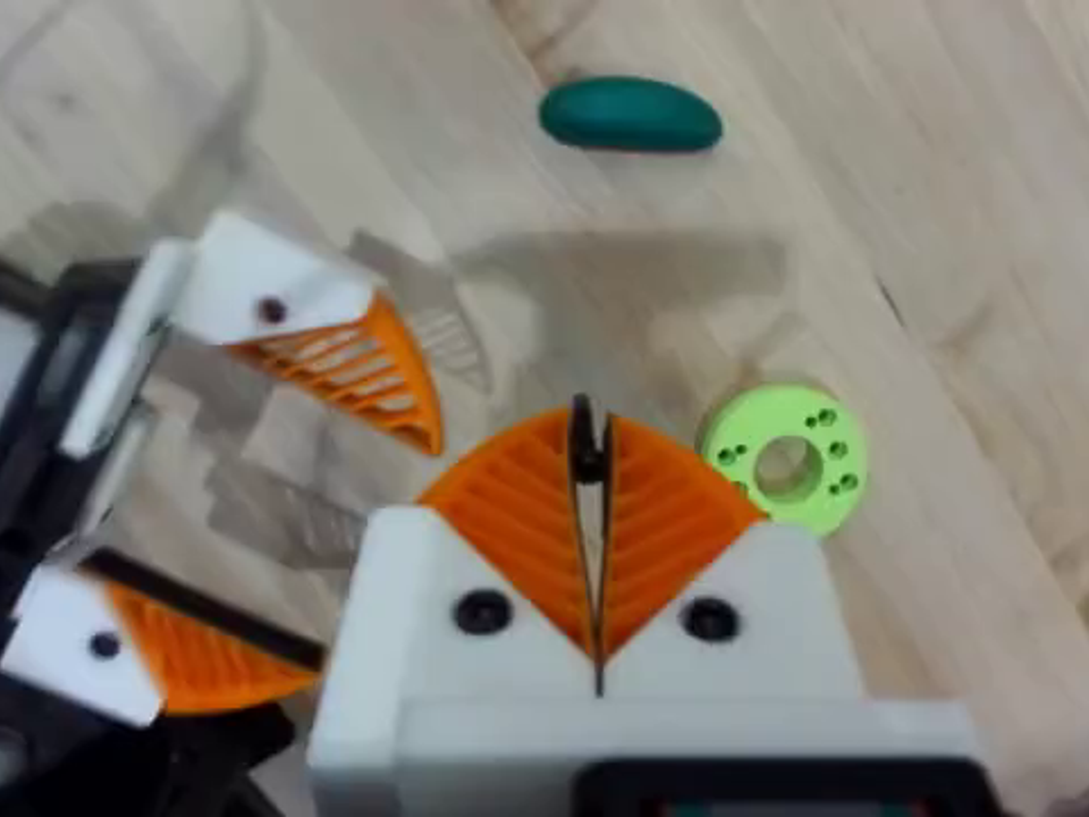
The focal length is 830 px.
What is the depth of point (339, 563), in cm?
45.8
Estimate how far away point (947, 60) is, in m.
0.434
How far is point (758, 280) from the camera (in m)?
0.446
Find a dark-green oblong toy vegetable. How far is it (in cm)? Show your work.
Position in the image: (604, 112)
Opposite edges: (541, 114), (718, 114)
Span in the image = 718 − 541 = 177 px
True span ≈ 8.7 cm
Depth = focal length × true span ÷ span in the image = 830 × 8.7 ÷ 177 = 40.8 cm
